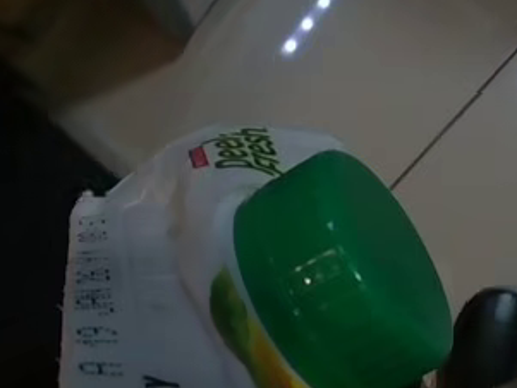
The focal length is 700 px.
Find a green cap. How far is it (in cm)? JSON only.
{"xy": [337, 272], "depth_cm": 6.9}
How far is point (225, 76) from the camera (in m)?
0.664
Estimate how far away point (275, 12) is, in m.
0.649
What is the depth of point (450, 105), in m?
0.643
